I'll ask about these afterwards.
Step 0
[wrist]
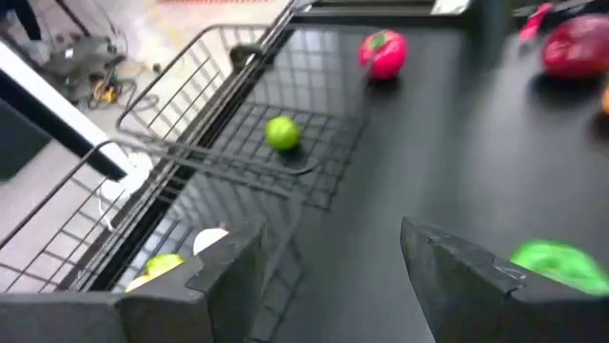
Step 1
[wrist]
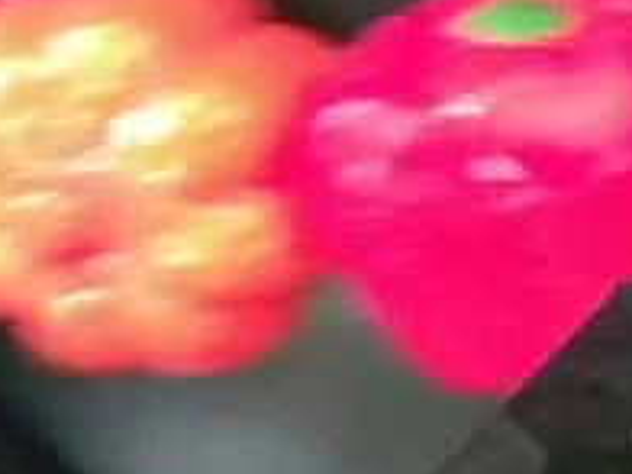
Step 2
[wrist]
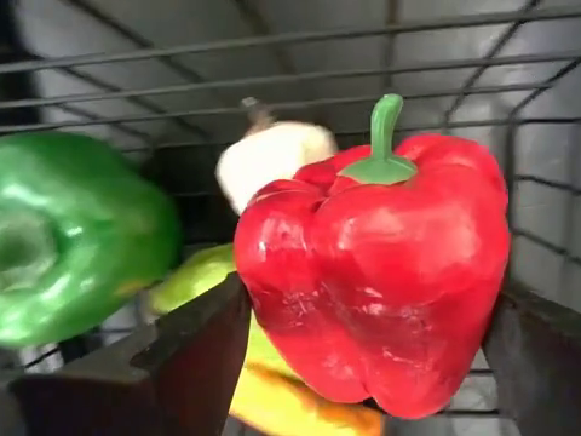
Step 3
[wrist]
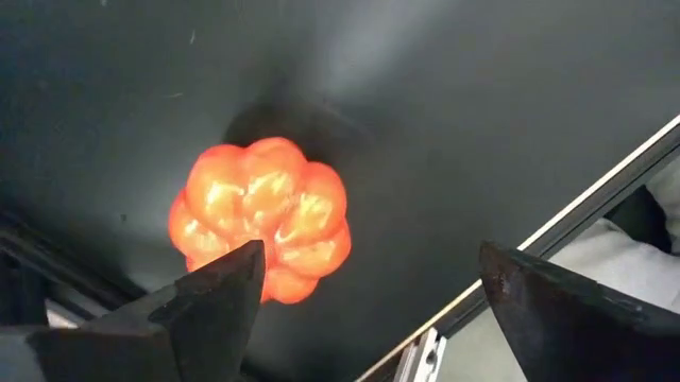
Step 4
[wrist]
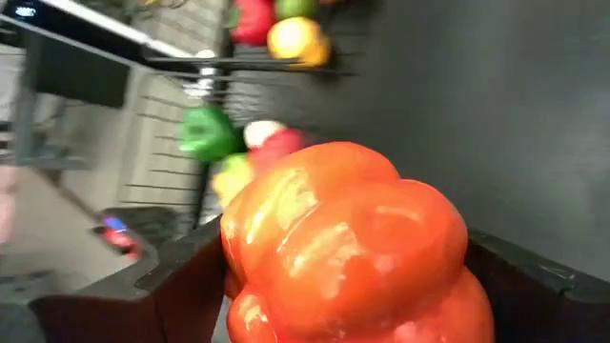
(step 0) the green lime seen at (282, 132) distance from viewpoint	0.421 m
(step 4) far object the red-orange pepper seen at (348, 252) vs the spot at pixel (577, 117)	the spot at pixel (577, 117)
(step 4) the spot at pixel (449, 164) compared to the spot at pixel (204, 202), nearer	the spot at pixel (449, 164)
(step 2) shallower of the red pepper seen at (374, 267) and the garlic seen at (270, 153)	the red pepper
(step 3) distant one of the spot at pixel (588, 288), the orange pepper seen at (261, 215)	the orange pepper seen at (261, 215)
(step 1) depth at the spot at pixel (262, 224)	0.192 m
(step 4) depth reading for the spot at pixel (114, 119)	2.629 m
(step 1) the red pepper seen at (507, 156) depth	0.161 m
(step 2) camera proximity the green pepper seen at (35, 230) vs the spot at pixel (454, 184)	the spot at pixel (454, 184)
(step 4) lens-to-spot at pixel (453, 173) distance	0.304 m
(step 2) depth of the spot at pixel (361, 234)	0.075 m
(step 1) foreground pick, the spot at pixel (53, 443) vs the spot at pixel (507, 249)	the spot at pixel (507, 249)
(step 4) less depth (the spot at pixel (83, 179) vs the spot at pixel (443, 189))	the spot at pixel (443, 189)
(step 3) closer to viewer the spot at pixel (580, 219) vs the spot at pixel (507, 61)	the spot at pixel (507, 61)
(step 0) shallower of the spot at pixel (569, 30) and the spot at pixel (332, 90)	the spot at pixel (569, 30)
